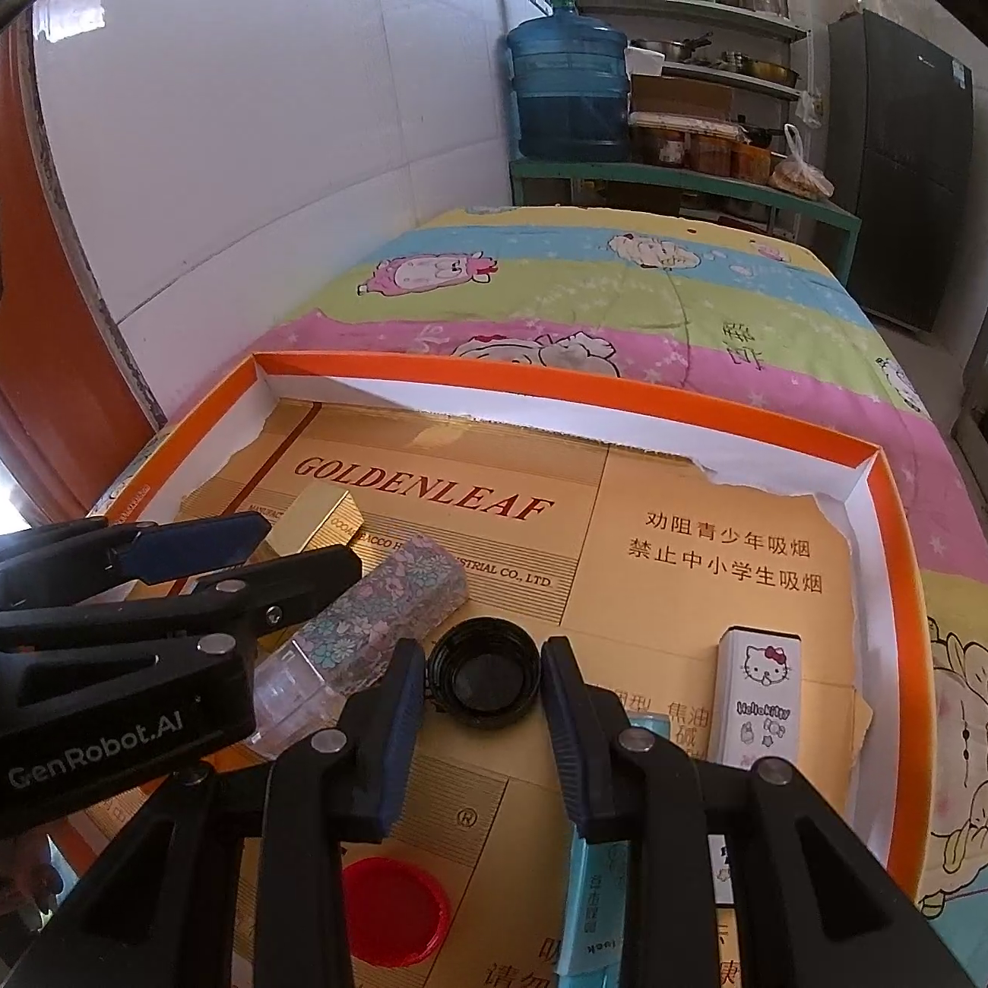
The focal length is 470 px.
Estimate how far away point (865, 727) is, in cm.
10.0
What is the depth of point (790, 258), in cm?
36.7
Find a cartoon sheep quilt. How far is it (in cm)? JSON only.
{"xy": [643, 303], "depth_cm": 27.9}
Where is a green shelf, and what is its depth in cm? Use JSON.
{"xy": [682, 182], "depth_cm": 72.8}
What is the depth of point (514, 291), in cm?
30.2
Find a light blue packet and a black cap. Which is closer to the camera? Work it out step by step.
Light blue packet: pixel (593, 913), depth ≈ 7.8 cm
Black cap: pixel (482, 672), depth ≈ 12.5 cm
Depths: 7.8 < 12.5
Closer to the camera: light blue packet
